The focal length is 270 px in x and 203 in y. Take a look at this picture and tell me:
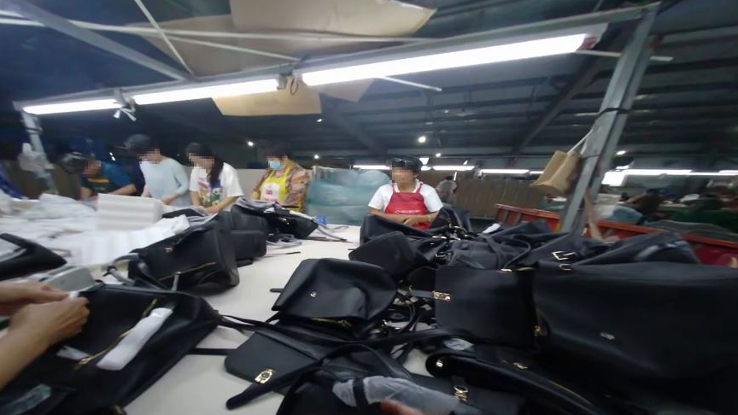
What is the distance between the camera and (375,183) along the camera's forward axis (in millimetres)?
3174

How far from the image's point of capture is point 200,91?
1695mm

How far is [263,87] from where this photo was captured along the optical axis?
1578 mm

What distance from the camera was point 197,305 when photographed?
453 millimetres

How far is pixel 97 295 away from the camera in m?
0.447

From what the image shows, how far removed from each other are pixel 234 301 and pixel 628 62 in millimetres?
1644

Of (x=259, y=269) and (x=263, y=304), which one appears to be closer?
(x=263, y=304)

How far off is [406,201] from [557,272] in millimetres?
1410

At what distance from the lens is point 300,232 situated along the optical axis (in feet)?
4.621

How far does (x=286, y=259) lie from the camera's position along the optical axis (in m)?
1.049

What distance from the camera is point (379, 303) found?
0.613 meters

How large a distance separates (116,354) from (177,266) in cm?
42.1

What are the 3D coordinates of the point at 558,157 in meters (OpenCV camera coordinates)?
(0.772, -0.260, 1.247)

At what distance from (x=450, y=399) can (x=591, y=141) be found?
1.421 metres

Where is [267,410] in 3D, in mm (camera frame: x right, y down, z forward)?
(-145, 387, 318)

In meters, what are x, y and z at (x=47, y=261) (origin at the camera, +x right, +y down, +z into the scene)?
(-1.137, 0.246, 0.815)

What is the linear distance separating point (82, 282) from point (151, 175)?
87.48 inches

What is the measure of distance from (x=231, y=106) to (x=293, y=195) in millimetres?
813

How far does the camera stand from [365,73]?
55.78 inches
